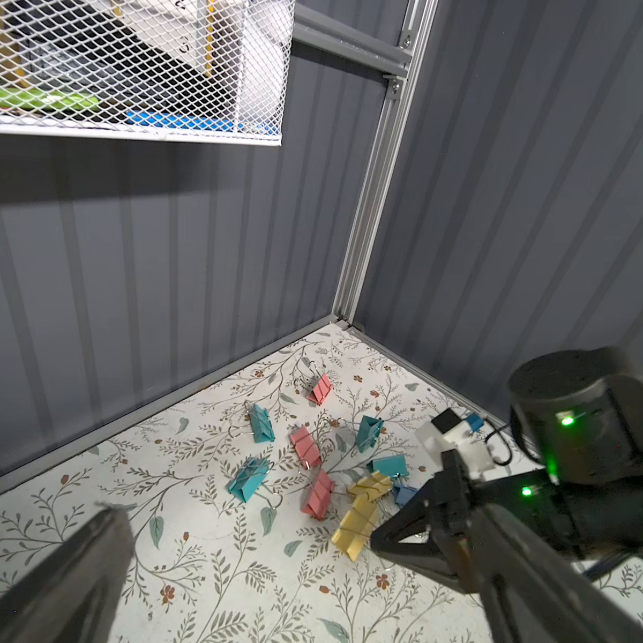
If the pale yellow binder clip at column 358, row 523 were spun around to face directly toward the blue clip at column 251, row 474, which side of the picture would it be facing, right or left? Left
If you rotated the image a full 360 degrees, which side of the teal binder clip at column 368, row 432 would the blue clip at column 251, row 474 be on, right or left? Left
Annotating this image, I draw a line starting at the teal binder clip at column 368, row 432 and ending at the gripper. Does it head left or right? Left
